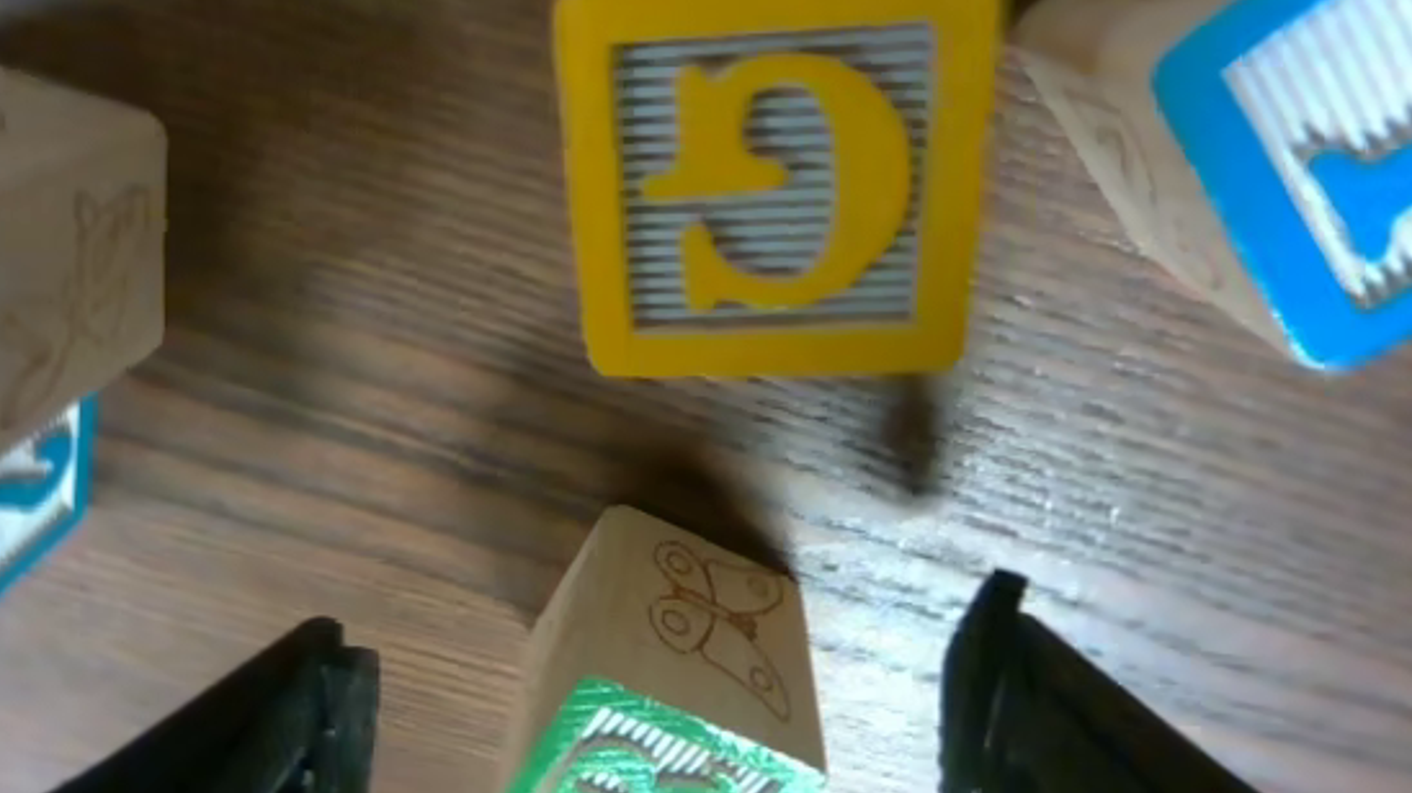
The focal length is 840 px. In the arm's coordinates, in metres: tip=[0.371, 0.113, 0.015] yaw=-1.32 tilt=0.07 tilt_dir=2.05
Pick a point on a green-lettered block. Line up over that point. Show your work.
Green-lettered block: pixel (663, 701)
Going straight down, the gripper lands at: (614, 669)
Offset right in the picture ≈ 0.007 m
Offset up in the picture ≈ 0.001 m
Picture right, in the arm's axes = (cos(yaw), sin(yaw)) = (cos(-1.32), sin(-1.32)) = (0.248, -0.969)
Picture up, in the arm's axes = (-sin(yaw), cos(yaw)) = (0.969, 0.248)
Move = offset right × picture right + offset up × picture up = 0.007 × (0.248, -0.969) + 0.001 × (0.969, 0.248) = (0.003, -0.007) m
Target = tip + move = (0.371, 0.113) + (0.003, -0.007) = (0.374, 0.106) m
Distance to move = √(0.003² + (-0.007)²) = 0.008 m
Lined up already (within 0.02 m)? 0.008 < 0.02, so yes
